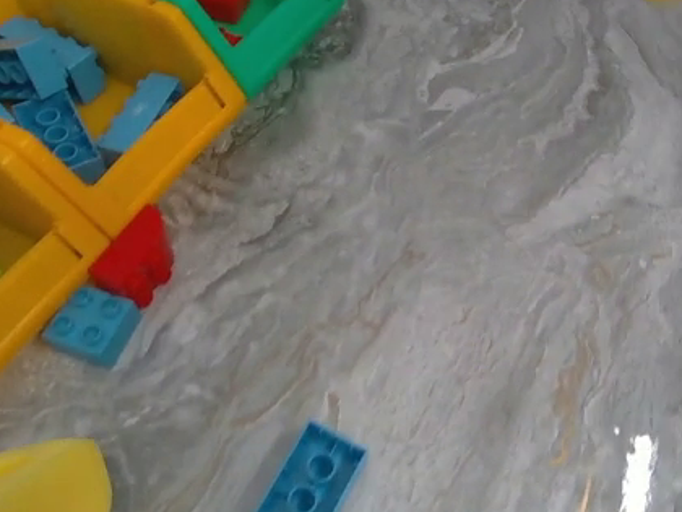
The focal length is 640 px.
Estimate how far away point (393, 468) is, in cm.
30.8
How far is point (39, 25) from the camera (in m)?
0.410
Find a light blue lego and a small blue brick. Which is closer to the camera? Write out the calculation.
Light blue lego: at (158, 90), depth ≈ 38.0 cm
Small blue brick: at (93, 325), depth ≈ 30.8 cm
Depths: 30.8 < 38.0
Closer to the camera: small blue brick
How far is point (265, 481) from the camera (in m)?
0.299
